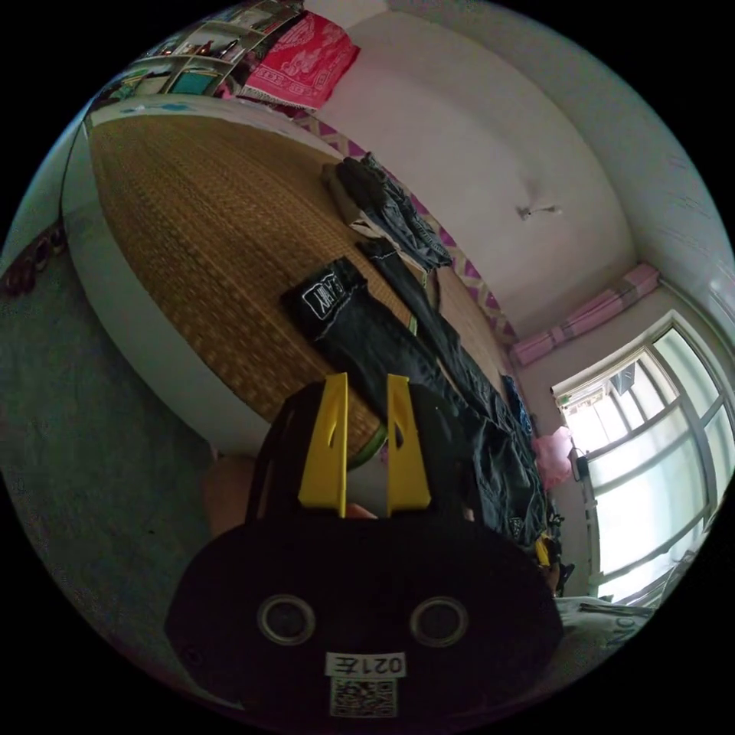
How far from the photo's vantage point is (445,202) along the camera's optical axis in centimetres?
186.6

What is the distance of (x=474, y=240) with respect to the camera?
2.05 meters

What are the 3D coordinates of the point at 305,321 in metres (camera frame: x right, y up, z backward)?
(-0.070, 0.056, -0.221)

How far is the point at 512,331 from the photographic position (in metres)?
2.60

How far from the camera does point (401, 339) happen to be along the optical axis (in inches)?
14.35

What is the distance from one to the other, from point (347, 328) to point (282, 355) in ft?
0.29

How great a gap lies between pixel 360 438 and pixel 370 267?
1.239ft

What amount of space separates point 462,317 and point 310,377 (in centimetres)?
107.8

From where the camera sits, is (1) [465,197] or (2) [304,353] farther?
(1) [465,197]

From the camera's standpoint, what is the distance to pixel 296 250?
29.0cm

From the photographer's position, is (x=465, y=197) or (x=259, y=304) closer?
(x=259, y=304)

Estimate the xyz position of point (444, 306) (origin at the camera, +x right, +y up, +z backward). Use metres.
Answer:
(0.298, 0.279, -0.843)

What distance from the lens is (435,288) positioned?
0.93 meters

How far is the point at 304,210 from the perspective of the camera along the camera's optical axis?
14.76 inches

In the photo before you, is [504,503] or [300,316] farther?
[504,503]

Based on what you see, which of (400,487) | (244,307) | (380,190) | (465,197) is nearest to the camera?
(400,487)

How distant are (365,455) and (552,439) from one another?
1.78 metres

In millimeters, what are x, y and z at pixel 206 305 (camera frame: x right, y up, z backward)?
(-171, 71, -180)

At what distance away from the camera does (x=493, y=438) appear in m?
0.52

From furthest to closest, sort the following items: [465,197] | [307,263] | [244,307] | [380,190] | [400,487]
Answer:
1. [465,197]
2. [380,190]
3. [307,263]
4. [244,307]
5. [400,487]

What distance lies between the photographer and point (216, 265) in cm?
18.5

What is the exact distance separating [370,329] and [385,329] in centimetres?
3.8

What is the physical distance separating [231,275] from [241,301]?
0.04 m
